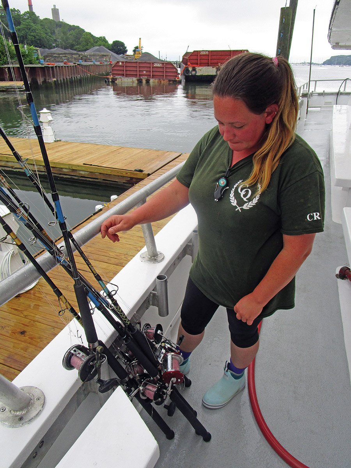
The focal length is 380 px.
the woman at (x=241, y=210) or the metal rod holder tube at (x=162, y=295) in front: The woman
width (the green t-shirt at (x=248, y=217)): 0.54 m
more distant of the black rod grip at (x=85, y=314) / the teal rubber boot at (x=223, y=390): The teal rubber boot
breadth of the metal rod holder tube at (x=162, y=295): 0.05 m
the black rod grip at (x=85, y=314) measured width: 0.04 m
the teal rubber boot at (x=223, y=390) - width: 0.11 m
